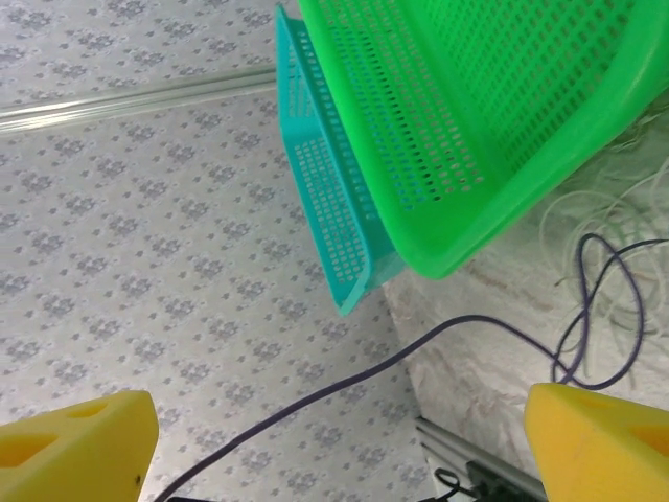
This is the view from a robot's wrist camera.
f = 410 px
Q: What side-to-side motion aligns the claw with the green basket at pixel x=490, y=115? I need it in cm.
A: 12.0 centimetres to the right
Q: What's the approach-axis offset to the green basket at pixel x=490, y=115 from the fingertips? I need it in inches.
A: approx. 10.2 inches
